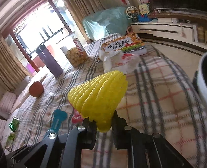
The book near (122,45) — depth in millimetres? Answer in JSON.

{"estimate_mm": 312}

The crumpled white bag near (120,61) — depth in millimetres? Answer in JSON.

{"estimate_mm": 183}

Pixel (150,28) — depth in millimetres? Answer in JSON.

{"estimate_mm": 1184}

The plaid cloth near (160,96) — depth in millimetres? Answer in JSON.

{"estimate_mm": 136}

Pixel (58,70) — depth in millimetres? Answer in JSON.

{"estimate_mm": 473}

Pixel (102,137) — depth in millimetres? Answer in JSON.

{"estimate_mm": 141}

